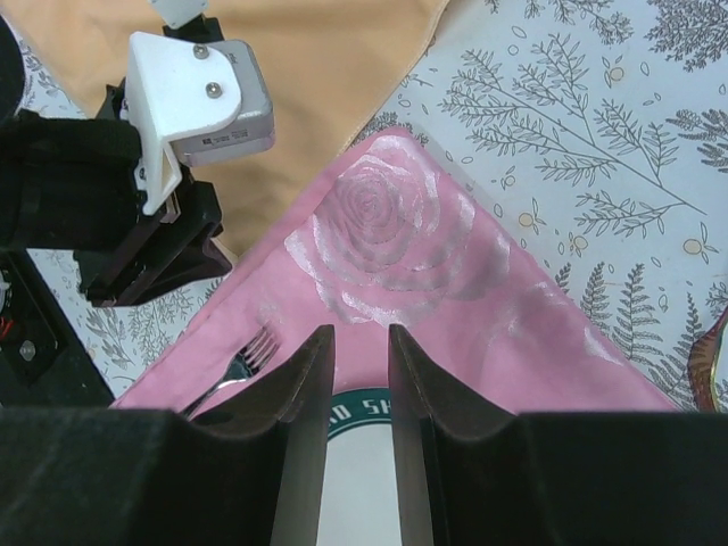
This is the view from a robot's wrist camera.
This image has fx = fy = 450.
Need depth of the surface at <629, 234> from the camera. Use inches. Round it. around 10 inches
For this image, determine the depth of the surface at <684, 141>. Use inches. Round it. around 10 inches
What's the camera depth reading for the surface at <572, 256>? Use inches. Round it. around 10 inches
